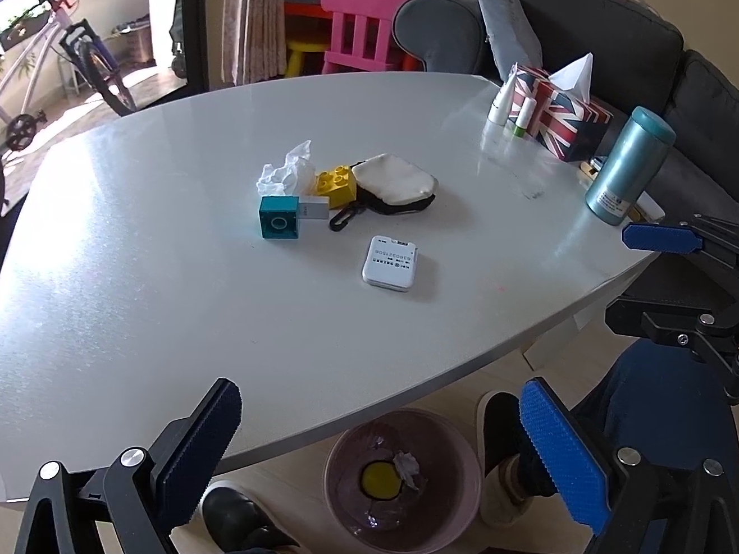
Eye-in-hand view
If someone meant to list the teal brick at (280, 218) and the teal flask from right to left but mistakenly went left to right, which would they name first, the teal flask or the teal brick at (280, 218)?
the teal brick
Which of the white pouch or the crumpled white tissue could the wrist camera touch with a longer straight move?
the crumpled white tissue
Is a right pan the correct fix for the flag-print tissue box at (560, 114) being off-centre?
yes
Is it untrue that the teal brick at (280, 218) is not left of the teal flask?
yes
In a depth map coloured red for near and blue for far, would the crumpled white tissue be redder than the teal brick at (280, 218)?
no
